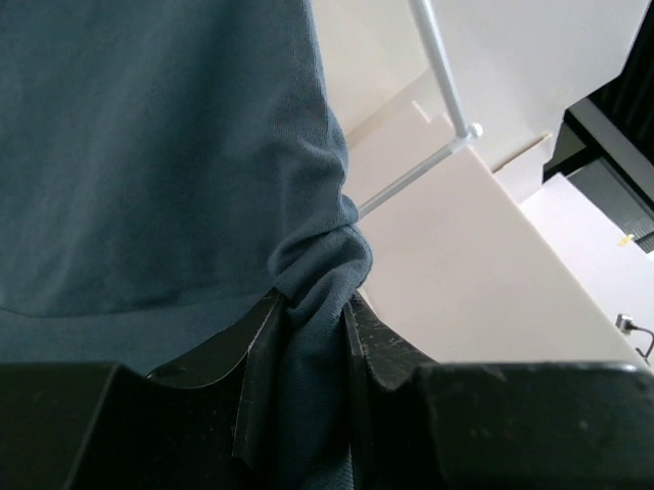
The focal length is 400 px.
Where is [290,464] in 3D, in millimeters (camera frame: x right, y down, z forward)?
(-10, 57, 105)

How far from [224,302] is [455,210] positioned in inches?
30.96

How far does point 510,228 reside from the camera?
813 mm

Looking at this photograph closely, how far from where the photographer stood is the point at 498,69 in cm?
105.4

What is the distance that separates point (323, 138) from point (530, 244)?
0.775 metres

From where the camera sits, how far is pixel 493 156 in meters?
1.494

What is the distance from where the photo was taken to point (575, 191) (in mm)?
1871

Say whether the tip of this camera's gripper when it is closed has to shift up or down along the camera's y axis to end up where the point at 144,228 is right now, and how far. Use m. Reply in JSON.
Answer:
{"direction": "up", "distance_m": 0.025}

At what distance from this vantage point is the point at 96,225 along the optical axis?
0.155 metres

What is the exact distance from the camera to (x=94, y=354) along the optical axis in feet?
0.533

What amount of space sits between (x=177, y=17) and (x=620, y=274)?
6.684 ft

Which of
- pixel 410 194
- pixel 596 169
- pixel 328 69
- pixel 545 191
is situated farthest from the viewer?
pixel 596 169

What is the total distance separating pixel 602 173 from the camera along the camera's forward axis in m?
3.180

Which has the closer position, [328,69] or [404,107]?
[328,69]

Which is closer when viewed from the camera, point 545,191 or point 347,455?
point 347,455

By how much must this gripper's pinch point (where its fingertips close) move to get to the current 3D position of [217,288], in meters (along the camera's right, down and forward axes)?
(-0.039, -0.001, 0.009)

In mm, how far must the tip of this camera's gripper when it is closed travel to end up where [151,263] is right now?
67

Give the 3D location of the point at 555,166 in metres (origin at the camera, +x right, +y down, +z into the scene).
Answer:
(1.905, -0.709, 3.349)

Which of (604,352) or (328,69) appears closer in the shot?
(604,352)

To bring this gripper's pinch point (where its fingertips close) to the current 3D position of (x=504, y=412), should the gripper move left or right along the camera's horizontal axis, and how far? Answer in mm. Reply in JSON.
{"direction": "right", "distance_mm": 19}

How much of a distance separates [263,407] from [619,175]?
386.2 cm

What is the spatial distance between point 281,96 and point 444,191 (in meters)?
0.810

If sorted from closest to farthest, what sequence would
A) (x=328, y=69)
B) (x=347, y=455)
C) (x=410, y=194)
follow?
(x=347, y=455)
(x=328, y=69)
(x=410, y=194)

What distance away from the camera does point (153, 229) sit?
156mm

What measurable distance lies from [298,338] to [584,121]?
4023 millimetres

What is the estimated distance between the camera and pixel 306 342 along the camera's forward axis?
113 millimetres

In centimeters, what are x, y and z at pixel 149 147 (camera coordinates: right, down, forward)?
(-6.8, -3.9, 14.9)
